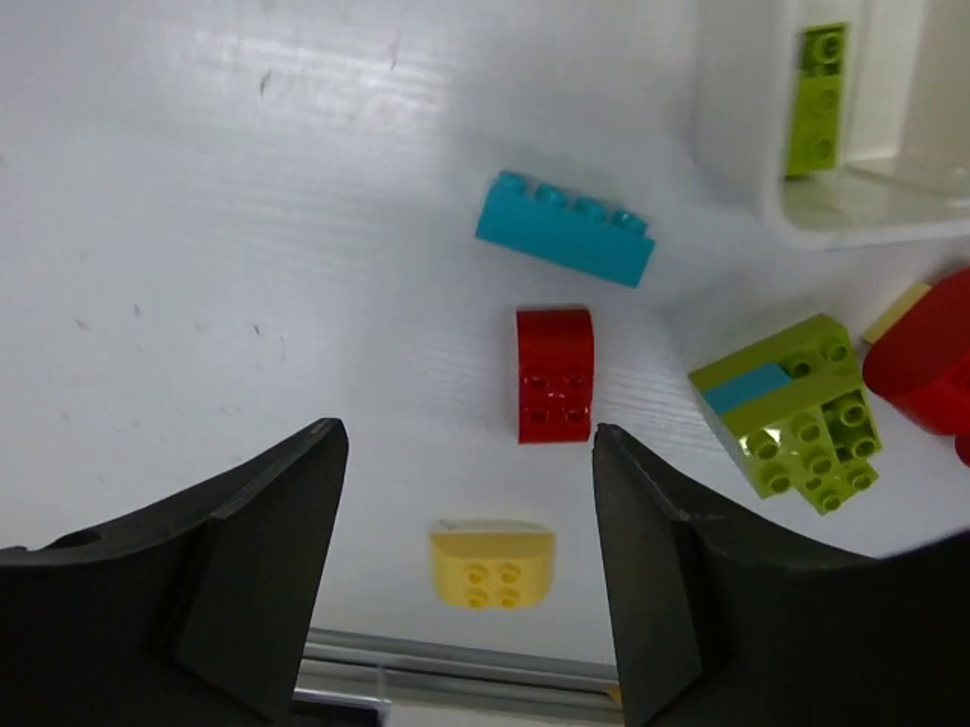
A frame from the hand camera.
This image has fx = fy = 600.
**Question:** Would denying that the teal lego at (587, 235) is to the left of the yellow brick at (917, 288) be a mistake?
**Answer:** Yes.

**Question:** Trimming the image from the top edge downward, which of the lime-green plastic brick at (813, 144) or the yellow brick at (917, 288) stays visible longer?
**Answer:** The yellow brick.

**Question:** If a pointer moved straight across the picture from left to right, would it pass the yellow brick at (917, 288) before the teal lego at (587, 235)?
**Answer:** No.

